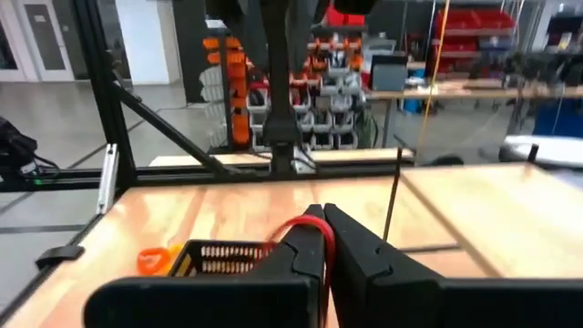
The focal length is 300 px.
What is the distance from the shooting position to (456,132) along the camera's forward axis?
329.7cm

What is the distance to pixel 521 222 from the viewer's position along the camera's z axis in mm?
294

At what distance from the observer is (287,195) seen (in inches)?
25.40

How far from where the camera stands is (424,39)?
13.364ft

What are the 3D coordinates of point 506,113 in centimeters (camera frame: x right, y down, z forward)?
(267.5, -64.8, 365.1)

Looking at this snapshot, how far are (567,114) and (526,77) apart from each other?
1.466 feet

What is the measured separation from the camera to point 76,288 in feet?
1.338

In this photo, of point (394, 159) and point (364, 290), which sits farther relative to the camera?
point (394, 159)

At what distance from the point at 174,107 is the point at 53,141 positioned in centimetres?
149.0

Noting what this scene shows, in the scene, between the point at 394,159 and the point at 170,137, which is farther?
the point at 394,159

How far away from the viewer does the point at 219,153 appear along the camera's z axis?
105.34 inches

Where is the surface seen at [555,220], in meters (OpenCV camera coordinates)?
(0.266, 0.056, 0.296)

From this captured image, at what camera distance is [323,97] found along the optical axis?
2223mm

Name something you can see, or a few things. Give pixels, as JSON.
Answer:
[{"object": "red rubber band", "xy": [329, 241]}]

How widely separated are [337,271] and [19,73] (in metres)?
6.026

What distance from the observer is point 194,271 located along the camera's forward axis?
16.38 inches

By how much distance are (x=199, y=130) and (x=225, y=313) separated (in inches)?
135.04

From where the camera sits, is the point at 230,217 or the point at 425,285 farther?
the point at 230,217
